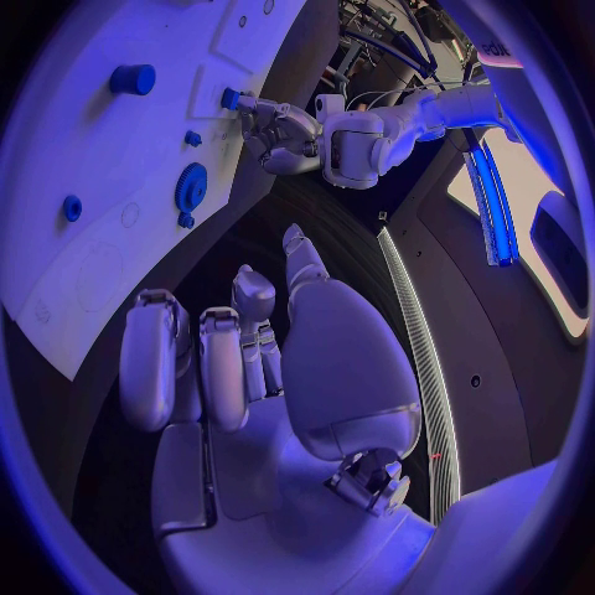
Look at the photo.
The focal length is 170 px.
Q1. How far back from the lens is the point at 393,208?
[a] 3.7 m
[b] 7.9 m
[c] 5.4 m
[d] 2.5 m
A1. d

Q2. Is the point at 309,215 more than 0.9 m from where the picture was taken?
[a] No
[b] Yes
A2. b

Q3. Quick one: the point at 215,130 nearer the lens than the point at 384,249?
[a] Yes
[b] No
A3. a

Q4. If I'm looking through this camera, how far away is the point at 423,192?
[a] 0.9 m
[b] 2.0 m
A4. b

